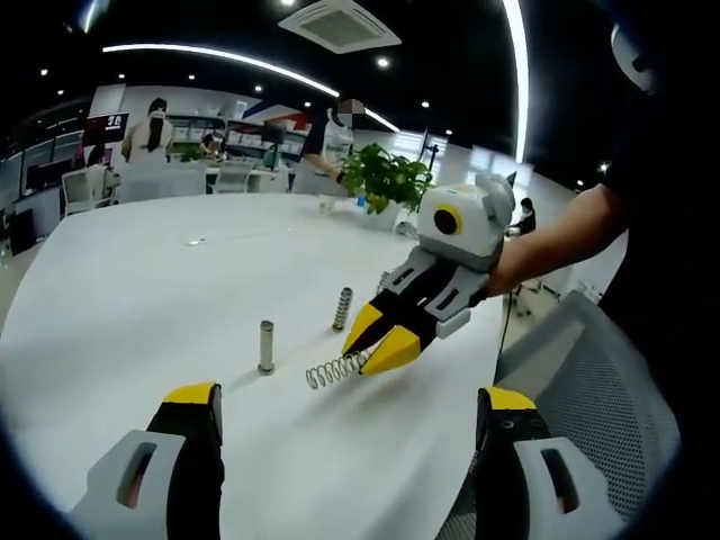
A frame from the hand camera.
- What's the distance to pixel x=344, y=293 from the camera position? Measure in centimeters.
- 27.8 cm
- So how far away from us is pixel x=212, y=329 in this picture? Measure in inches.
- 9.2 in
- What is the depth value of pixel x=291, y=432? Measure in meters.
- 0.157 m
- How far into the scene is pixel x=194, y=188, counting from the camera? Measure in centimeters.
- 88.5 cm
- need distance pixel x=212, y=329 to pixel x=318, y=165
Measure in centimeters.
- 132.8 cm
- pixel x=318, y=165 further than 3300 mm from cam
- nope
